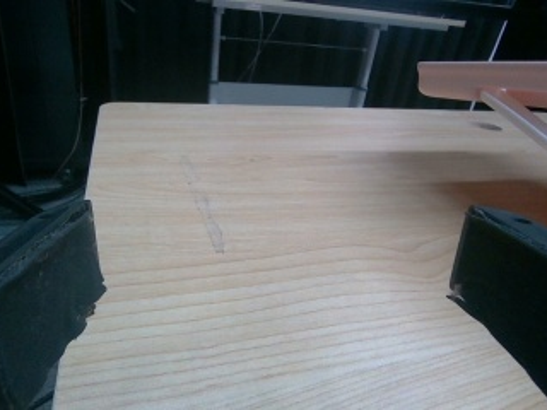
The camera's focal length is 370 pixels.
Q: Find the distance between the spot at (171,171) and the camera. [millimeters] Roughly is fine.
A: 307
Q: Find the distance between the spot at (117,281) and the camera. [millimeters] Roughly is fine.
A: 191
Q: Find the distance between the spot at (241,48) and the camera. [millimeters] Roughly is fine.
A: 1335
Q: Find the distance between the spot at (303,74) and the camera. [millimeters] Roughly is fine.
A: 1455
Q: Find the distance between the spot at (276,374) and the camera. [millimeters] Roughly is fine.
A: 157
Q: Find the distance between the spot at (272,163) and the camera. [millimeters] Roughly is fine.
A: 353
Q: Between the spot at (272,163) and the spot at (117,281), how far is it? [millimeters] Roughly is fine.
A: 199
